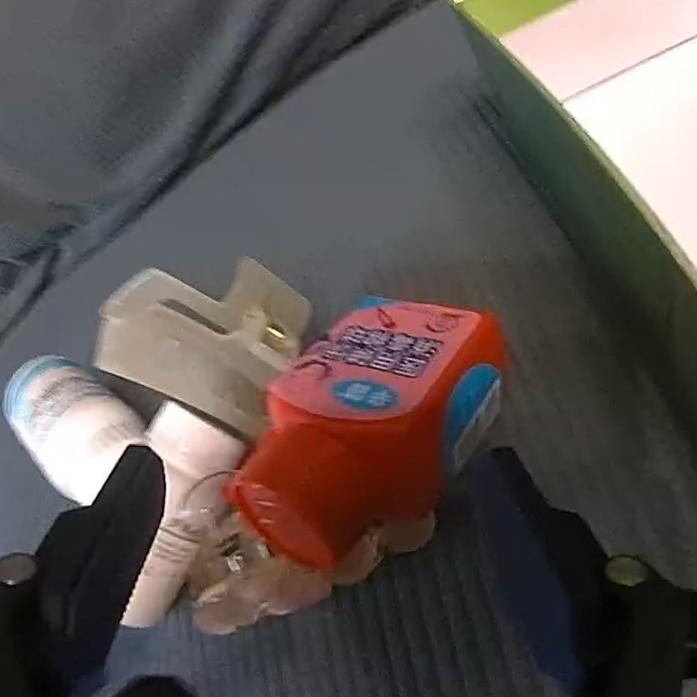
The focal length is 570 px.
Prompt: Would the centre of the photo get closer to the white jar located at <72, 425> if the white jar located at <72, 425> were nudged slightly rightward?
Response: Yes

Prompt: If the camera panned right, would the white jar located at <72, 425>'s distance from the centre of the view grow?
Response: Yes

